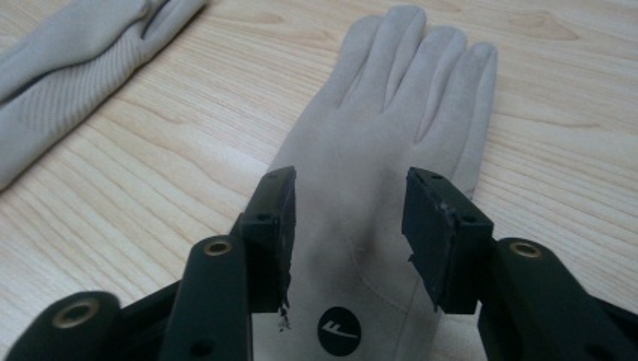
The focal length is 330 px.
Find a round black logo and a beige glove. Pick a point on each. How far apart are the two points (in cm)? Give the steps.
Round black logo: pixel (337, 327), depth: about 9.7 cm
Beige glove: pixel (66, 66), depth: about 18.1 cm
Offset in the image plane: about 18.1 cm
Depth offset = 18.1 - 9.7 = 8.4 cm
Distance = sqrt(offset in the image plane^2 + depth offset^2) = sqrt(18.1^2 + 8.4^2) = 20.0 cm
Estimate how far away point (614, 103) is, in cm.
16.5
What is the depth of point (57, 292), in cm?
13.3
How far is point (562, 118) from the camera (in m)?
0.163
